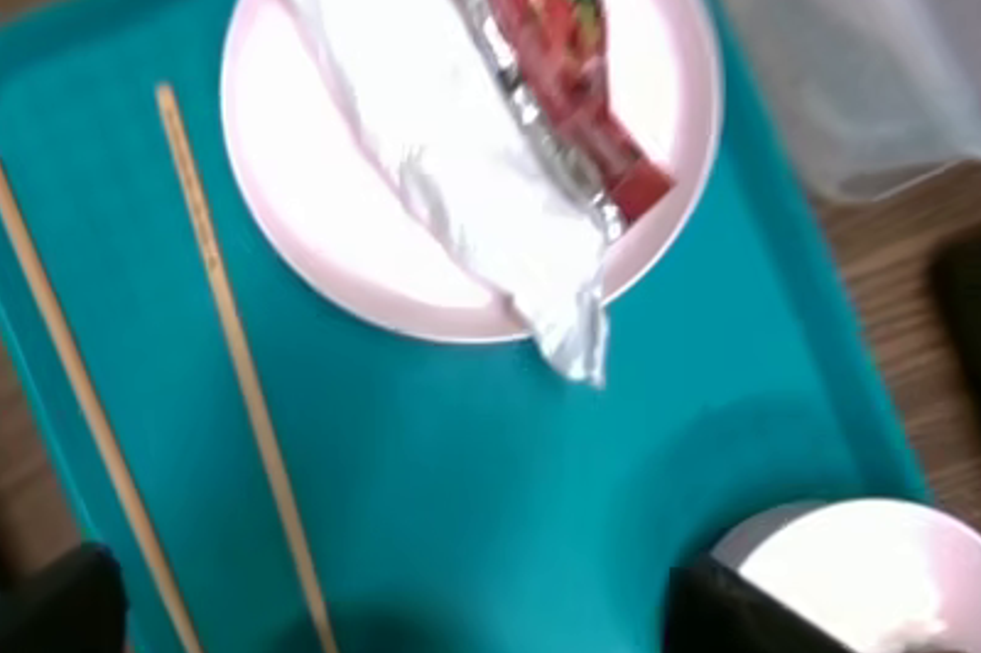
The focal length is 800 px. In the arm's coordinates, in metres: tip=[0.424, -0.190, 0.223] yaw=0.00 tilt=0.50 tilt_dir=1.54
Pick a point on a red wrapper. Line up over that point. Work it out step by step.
Red wrapper: pixel (555, 20)
Where the gripper would land: (383, 412)
Error right in the picture ≈ 0.064 m
Error up in the picture ≈ 0.151 m
Picture right, in the arm's axes = (cos(yaw), sin(yaw)) = (cos(0.00), sin(0.00)) = (1.000, 0.000)
Picture up, in the arm's axes = (-sin(yaw), cos(yaw)) = (0.000, 1.000)
Move = error right * picture right + error up * picture up = 0.064 * (1.000, 0.000) + 0.151 * (0.000, 1.000) = (0.064, 0.151) m
Target = tip + move = (0.424, -0.190) + (0.064, 0.151) = (0.488, -0.039) m
Distance to move = sqrt(0.064^2 + 0.151^2) = 0.164 m
Lined up before moving (within 0.02 m)? 0.164 >= 0.02, so no
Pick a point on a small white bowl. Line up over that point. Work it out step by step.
Small white bowl: pixel (862, 583)
Where the gripper would land: (383, 412)
Error right in the picture ≈ 0.179 m
Error up in the picture ≈ -0.060 m
Picture right, in the arm's axes = (cos(yaw), sin(yaw)) = (cos(0.00), sin(0.00)) = (1.000, 0.000)
Picture up, in the arm's axes = (-sin(yaw), cos(yaw)) = (0.000, 1.000)
Move = error right * picture right + error up * picture up = 0.179 * (1.000, 0.000) + (-0.060) * (0.000, 1.000) = (0.179, -0.060) m
Target = tip + move = (0.424, -0.190) + (0.179, -0.060) = (0.603, -0.250) m
Distance to move = sqrt(0.179^2 + (-0.060)^2) = 0.189 m
Lined up before moving (within 0.02 m)? 0.189 >= 0.02, so no
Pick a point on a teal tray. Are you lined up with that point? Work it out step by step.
Teal tray: pixel (594, 502)
Where the gripper would land: (383, 412)
Error right in the picture ≈ 0.085 m
Error up in the picture ≈ -0.035 m
Picture right, in the arm's axes = (cos(yaw), sin(yaw)) = (cos(0.00), sin(0.00)) = (1.000, 0.000)
Picture up, in the arm's axes = (-sin(yaw), cos(yaw)) = (0.000, 1.000)
Move = error right * picture right + error up * picture up = 0.085 * (1.000, 0.000) + (-0.035) * (0.000, 1.000) = (0.085, -0.035) m
Target = tip + move = (0.424, -0.190) + (0.085, -0.035) = (0.509, -0.225) m
Distance to move = sqrt(0.085^2 + (-0.035)^2) = 0.092 m
Lined up (within 0.02 m)? 0.092 >= 0.02, so no
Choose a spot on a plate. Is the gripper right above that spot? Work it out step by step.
Plate: pixel (668, 30)
Where the gripper would land: (383, 412)
Error right in the picture ≈ 0.107 m
Error up in the picture ≈ 0.149 m
Picture right, in the arm's axes = (cos(yaw), sin(yaw)) = (cos(0.00), sin(0.00)) = (1.000, 0.000)
Picture up, in the arm's axes = (-sin(yaw), cos(yaw)) = (0.000, 1.000)
Move = error right * picture right + error up * picture up = 0.107 * (1.000, 0.000) + 0.149 * (0.000, 1.000) = (0.107, 0.149) m
Target = tip + move = (0.424, -0.190) + (0.107, 0.149) = (0.531, -0.041) m
Distance to move = sqrt(0.107^2 + 0.149^2) = 0.183 m
Lined up (within 0.02 m)? 0.183 >= 0.02, so no
